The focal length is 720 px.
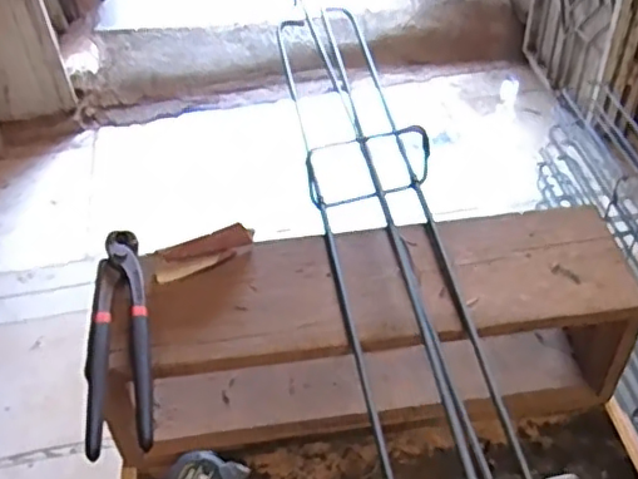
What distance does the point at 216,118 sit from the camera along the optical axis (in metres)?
2.726

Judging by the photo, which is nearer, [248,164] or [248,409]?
[248,409]

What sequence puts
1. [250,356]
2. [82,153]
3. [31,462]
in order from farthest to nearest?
[82,153] > [31,462] > [250,356]

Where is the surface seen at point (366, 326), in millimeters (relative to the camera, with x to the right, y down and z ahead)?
(40, 74, 603)

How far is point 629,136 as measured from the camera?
2479mm

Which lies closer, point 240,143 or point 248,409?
point 248,409

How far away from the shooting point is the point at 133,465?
2.245 feet

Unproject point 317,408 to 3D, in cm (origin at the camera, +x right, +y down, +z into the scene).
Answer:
(-0.1, 16.7, 70.3)

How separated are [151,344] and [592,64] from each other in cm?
218.5

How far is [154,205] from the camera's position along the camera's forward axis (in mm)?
2461

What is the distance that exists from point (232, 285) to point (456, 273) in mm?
201

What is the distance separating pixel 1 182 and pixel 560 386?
2427 millimetres

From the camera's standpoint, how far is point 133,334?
1.970 ft

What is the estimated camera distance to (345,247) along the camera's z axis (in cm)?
67.4

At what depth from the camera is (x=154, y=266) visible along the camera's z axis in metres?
0.658

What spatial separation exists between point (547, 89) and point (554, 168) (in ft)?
2.814

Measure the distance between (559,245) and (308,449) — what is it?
307mm

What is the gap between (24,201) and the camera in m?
2.463

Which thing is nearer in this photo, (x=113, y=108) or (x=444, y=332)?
(x=444, y=332)

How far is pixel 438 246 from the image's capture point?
2.176ft

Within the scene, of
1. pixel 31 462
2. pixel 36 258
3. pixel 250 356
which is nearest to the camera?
pixel 250 356

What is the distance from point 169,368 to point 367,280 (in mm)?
187

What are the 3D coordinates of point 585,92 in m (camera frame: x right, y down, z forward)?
(0.905, -0.499, 2.401)
